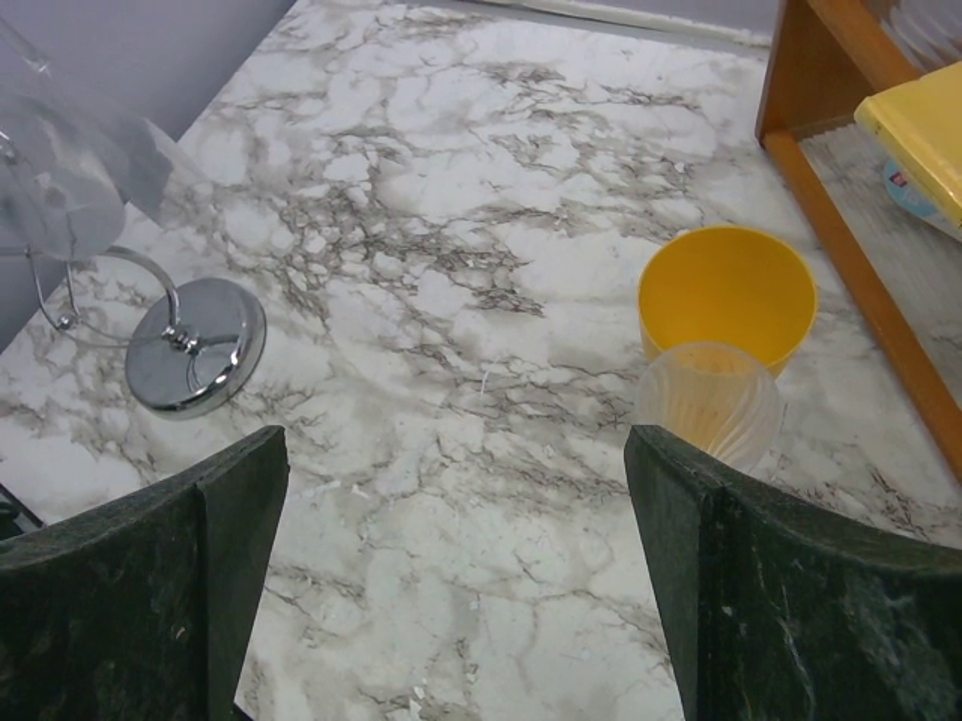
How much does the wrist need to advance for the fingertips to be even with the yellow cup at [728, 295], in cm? 14.9 cm
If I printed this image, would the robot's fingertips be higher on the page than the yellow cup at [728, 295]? no
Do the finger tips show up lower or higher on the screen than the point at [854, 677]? higher
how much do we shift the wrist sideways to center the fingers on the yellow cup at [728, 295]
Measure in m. 0.142 m right
